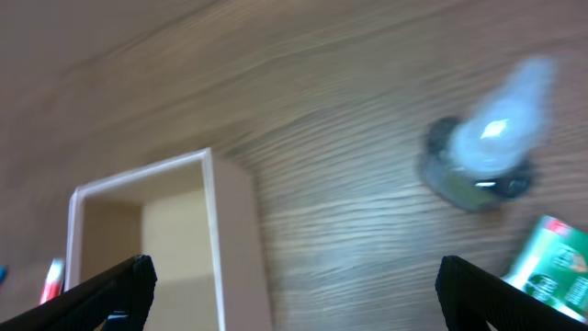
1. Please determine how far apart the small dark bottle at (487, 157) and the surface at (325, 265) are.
I'd say 20.7 centimeters.
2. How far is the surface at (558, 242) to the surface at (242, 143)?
About 35.0 centimeters, straight-line.
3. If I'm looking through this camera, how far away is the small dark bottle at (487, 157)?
I'd say 30.9 centimeters.
